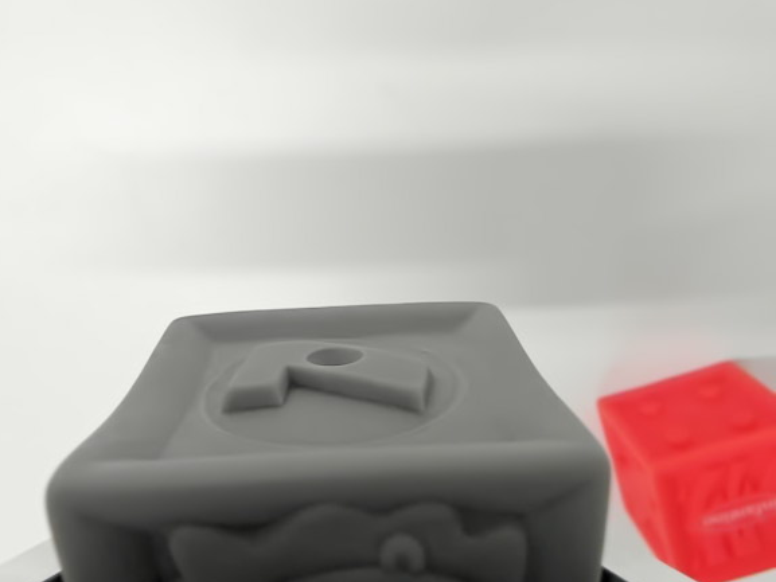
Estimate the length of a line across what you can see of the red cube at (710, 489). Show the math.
Physical span ≈ 7.3 cm
Opposite edges: (679, 376), (735, 577)
Span in the image = √((735 - 679)² + (577 - 376)²) = 209 px
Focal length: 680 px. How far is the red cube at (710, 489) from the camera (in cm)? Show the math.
Distance = focal length · physical span / span in the image = 680 · 7.3 / 209 = 23.8 cm
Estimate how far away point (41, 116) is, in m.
0.248
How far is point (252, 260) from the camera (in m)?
0.261
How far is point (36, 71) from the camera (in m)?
0.244
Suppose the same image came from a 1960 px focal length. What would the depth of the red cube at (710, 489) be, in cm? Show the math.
Distance = focal length · physical span / span in the image = 1960 · 7.3 / 209 = 68.5 cm
